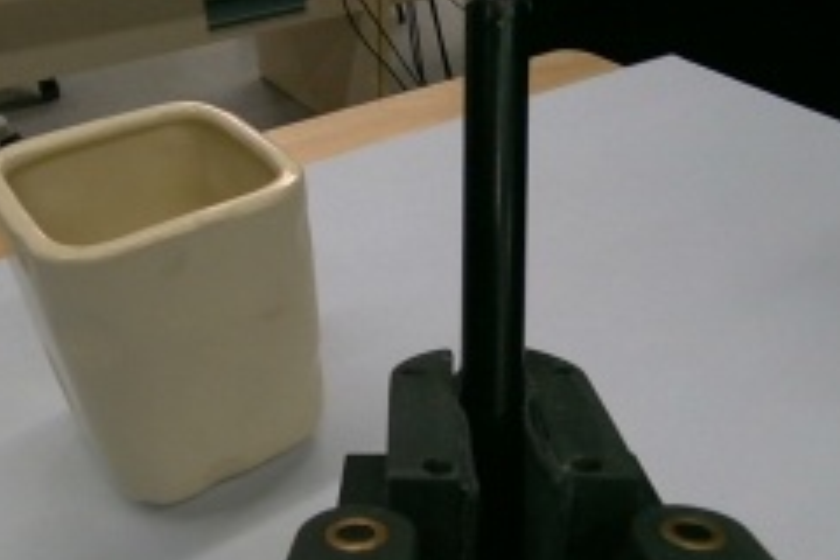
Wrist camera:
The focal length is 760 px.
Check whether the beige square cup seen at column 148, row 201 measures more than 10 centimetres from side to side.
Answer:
No.
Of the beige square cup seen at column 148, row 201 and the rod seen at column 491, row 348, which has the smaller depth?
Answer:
The rod.
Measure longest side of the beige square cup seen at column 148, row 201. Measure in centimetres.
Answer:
12.6 centimetres.
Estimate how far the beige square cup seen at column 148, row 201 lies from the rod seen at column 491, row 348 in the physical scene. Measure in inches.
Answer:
8.6 inches.
